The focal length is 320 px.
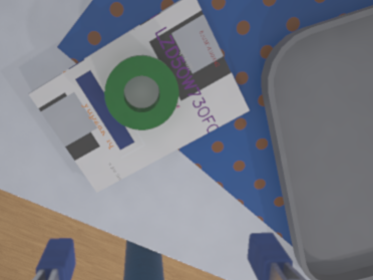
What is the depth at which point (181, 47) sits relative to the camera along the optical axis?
287 millimetres

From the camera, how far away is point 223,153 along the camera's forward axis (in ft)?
1.10

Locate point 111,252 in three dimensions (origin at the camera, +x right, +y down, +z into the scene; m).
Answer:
(-0.339, 0.508, 1.398)

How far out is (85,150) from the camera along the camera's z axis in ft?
0.99

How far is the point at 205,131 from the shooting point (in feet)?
1.03

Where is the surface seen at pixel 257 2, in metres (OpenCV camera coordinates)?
(0.062, -0.122, 0.296)

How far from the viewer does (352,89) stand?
0.33 metres

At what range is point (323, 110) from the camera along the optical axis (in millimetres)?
333

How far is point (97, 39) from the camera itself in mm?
285

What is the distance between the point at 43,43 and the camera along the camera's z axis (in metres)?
0.28

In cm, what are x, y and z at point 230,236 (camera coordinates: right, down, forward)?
(4.8, 11.0, 36.9)

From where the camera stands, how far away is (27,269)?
4.491ft
